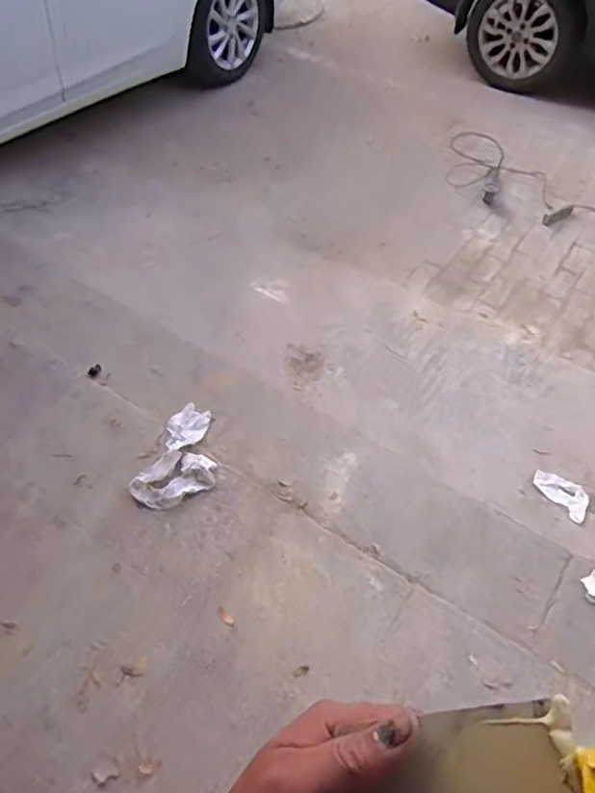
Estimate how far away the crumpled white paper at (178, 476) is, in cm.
176.6
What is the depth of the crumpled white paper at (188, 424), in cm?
188.6
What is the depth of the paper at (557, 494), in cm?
180.9
